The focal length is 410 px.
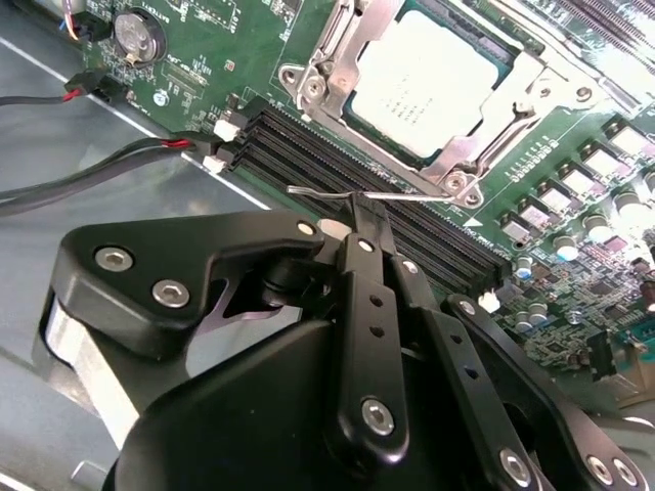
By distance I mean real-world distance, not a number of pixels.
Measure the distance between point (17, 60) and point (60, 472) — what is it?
0.187 m

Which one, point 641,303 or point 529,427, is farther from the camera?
point 641,303

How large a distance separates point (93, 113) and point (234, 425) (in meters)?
0.190

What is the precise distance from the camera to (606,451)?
0.275ft

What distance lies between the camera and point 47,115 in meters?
0.183

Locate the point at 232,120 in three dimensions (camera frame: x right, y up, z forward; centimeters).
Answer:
(-3.9, 5.1, 16.7)

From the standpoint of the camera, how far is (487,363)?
0.105 meters

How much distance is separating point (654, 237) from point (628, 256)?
0.012 meters

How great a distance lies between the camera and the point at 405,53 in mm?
141

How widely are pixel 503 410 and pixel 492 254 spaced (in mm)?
124

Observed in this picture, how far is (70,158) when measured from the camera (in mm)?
176

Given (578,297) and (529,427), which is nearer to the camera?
(529,427)

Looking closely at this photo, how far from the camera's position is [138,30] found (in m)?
0.170

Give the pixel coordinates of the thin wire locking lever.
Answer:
(409, 197)

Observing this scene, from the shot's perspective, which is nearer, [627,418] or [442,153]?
[442,153]

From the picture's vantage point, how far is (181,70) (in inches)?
7.19

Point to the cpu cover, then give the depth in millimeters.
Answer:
[531,85], 136 millimeters

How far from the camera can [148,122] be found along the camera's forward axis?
0.676 ft

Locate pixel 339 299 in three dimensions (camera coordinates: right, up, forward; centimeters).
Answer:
(0.3, -1.4, 9.8)
